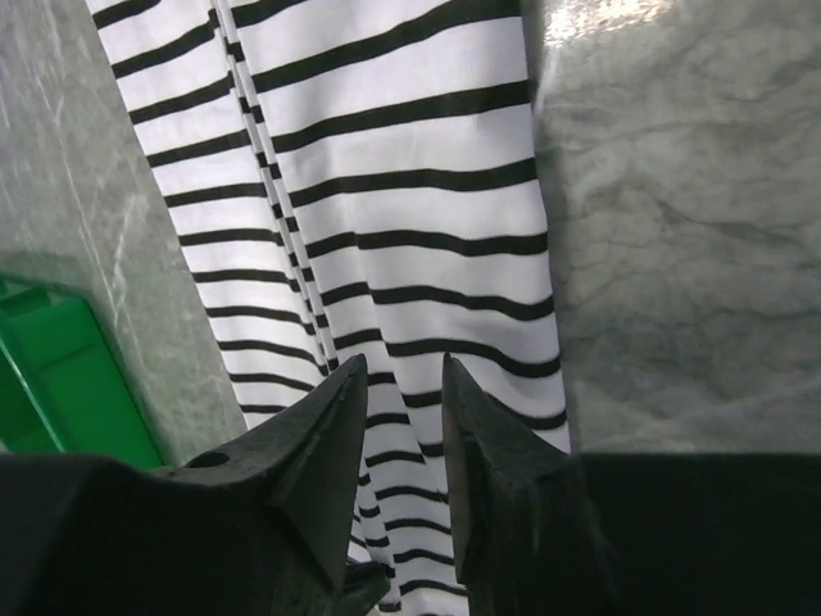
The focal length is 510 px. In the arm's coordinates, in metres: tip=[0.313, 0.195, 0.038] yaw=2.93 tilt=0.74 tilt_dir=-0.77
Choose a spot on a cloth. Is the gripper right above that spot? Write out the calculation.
Cloth: pixel (338, 148)
Going straight down, the gripper lands at: (443, 338)
Offset right in the picture ~ -0.039 m
Offset up in the picture ~ 0.056 m
Picture right, in the arm's axes = (cos(yaw), sin(yaw)) = (cos(2.93), sin(2.93)) = (-0.978, 0.210)
Picture up, in the arm's axes = (-sin(yaw), cos(yaw)) = (-0.210, -0.978)
Move = offset right * picture right + offset up * picture up = -0.039 * (-0.978, 0.210) + 0.056 * (-0.210, -0.978) = (0.026, -0.063) m
Goal = tip + move = (0.313, 0.195) + (0.026, -0.063) = (0.339, 0.132) m
Distance to move = sqrt(0.026**2 + (-0.063)**2) = 0.068 m
Lined up (within 0.02 m)? 0.068 >= 0.02, so no
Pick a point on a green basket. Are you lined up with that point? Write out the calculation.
Green basket: pixel (67, 401)
Going straight down, the gripper lands at: (443, 338)
Offset right in the picture ~ -0.312 m
Offset up in the picture ~ -0.157 m
Picture right, in the arm's axes = (cos(yaw), sin(yaw)) = (cos(2.93), sin(2.93)) = (-0.978, 0.210)
Picture up, in the arm's axes = (-sin(yaw), cos(yaw)) = (-0.210, -0.978)
Move = offset right * picture right + offset up * picture up = -0.312 * (-0.978, 0.210) + (-0.157) * (-0.210, -0.978) = (0.338, 0.088) m
Goal = tip + move = (0.313, 0.195) + (0.338, 0.088) = (0.651, 0.283) m
Distance to move = sqrt(0.338**2 + 0.088**2) = 0.349 m
Lined up (within 0.02 m)? 0.349 >= 0.02, so no
